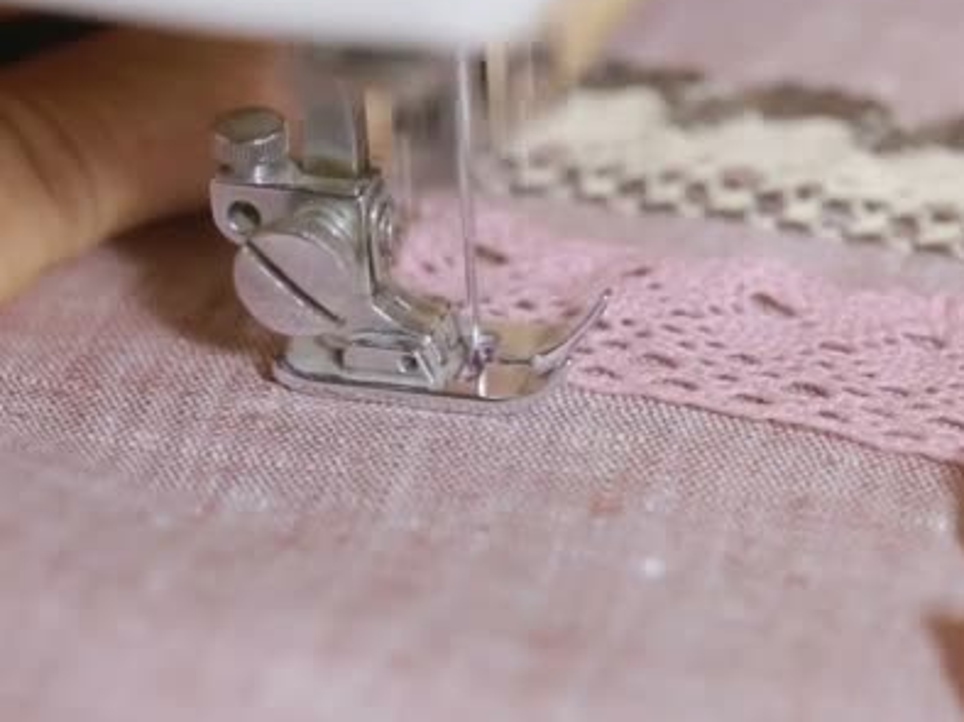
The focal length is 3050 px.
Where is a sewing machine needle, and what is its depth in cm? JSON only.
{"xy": [463, 167], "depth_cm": 27.7}
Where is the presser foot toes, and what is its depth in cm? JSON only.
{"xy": [451, 383], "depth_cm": 28.4}
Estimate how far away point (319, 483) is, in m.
0.273
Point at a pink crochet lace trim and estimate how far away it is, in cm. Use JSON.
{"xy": [767, 338], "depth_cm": 29.7}
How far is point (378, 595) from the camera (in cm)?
25.3
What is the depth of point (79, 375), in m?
0.287
